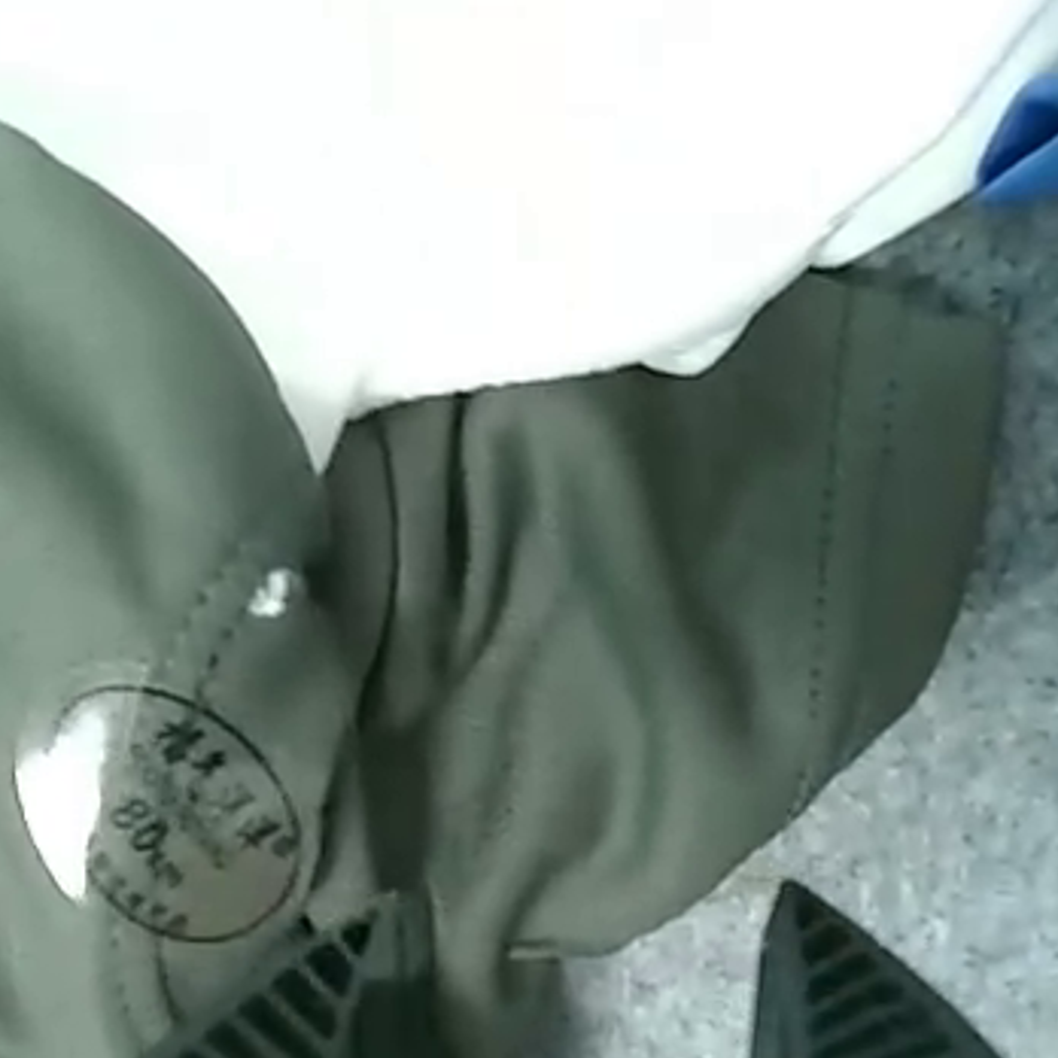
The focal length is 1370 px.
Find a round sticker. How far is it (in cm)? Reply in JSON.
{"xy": [156, 807], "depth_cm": 14.0}
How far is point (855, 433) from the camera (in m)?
0.160
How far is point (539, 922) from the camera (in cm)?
17.8
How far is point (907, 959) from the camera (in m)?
0.184
